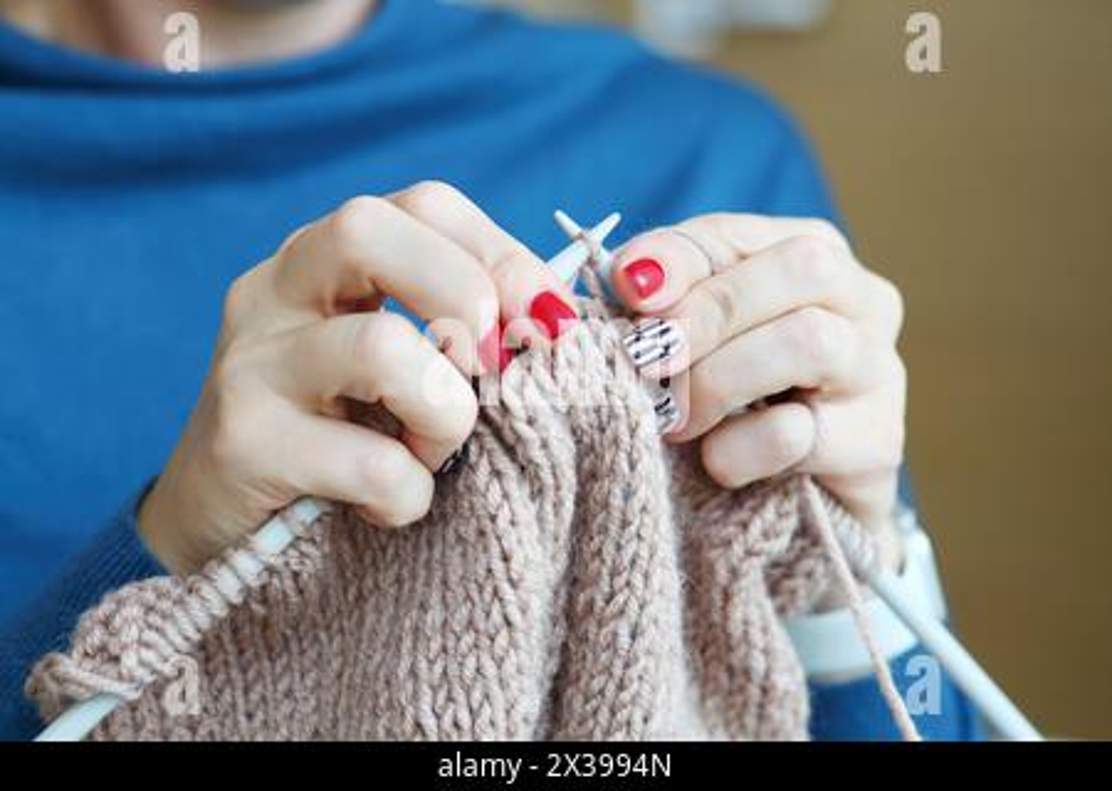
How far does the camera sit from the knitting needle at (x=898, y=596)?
57.0cm from the camera.
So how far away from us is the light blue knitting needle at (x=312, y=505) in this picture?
That's 53.4cm.
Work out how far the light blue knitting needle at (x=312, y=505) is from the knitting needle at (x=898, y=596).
I'd say 16.3cm.
